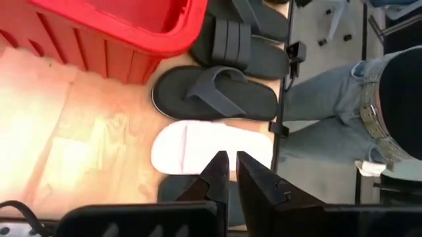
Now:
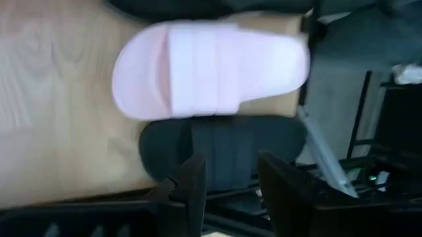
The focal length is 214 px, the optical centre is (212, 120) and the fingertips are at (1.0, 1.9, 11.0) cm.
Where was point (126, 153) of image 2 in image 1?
[149, 195]
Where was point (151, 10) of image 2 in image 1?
[179, 113]
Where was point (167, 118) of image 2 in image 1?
[180, 174]
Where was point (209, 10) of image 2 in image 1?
[210, 115]
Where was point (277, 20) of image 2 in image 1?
[253, 123]
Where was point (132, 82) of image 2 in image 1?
[163, 150]
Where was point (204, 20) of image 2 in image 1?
[208, 120]
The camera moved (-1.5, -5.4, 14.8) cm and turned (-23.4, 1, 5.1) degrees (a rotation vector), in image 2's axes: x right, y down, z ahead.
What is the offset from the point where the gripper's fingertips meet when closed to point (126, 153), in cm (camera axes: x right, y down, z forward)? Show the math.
Same point in image 1: (149, 195)
Lens distortion: small
Corrected for the turn = (149, 195) rotated by (23.4, -1, -5.1) degrees = (151, 110)
Disparity in y = 110 − 153 = -43 px
Pixels from centre = 110 − 120 = -10 px
Depth = (focal length × move down − pixels from centre × move ahead) / disparity = (214 × (-5.4) − (-10) × 14.8) / (-43) = (-1155.6 − (-148)) / (-43) = -1007.6 / (-43) = 23.4 cm
Right of the camera = (x − centre x) × depth / focal length = (126 − 212) × 23.4 / 214 = -9.4 cm
Down from the camera = (y − centre y) × depth / focal length = (153 − 120) × 23.4 / 214 = 3.6 cm
Offset = (right, down, depth) − fingertips = (-9.4, 3.6, 23.4) − (1.0, 1.9, 11.0) = (-10.4, 1.7, 12.4) cm
Between the fingers? no
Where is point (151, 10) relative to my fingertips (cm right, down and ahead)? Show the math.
Same point in image 1: (179, 113)
Lens distortion: small
Corrected for the turn = (179, 113) rotated by (23.4, -1, -5.1) degrees = (167, 23)
Disparity in x = 167 − 151 = 16 px
Pixels from centre = 167 − 212 = -45 px
Depth = (focal length × move right − pixels from centre × move ahead) / disparity = (214 × (-1.5) − (-45) × 14.8) / 16 = (-321 − (-666)) / 16 = 345 / 16 = 21.6 cm
Right of the camera ≈ -6.2 cm
Down from the camera ≈ -11.3 cm
Offset = (right, down, depth) − fingertips = (-6.2, -11.3, 21.6) − (1.0, 1.9, 11.0) = (-7.2, -13.2, 10.6) cm
Between the fingers? no
